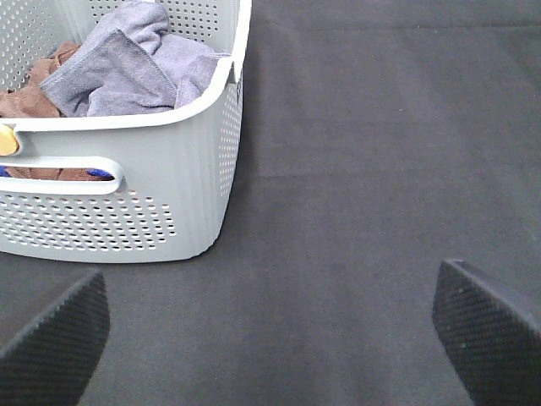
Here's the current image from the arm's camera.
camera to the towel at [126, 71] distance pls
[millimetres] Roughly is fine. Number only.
436
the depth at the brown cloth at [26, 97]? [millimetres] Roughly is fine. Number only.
451
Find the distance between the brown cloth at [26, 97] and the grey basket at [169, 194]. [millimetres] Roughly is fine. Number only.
253
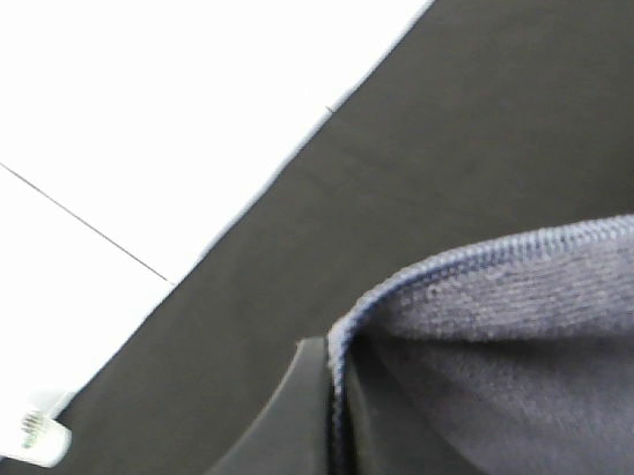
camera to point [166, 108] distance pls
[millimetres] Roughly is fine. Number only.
769
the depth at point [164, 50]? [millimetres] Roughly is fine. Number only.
738
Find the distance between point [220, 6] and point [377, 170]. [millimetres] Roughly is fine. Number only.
297
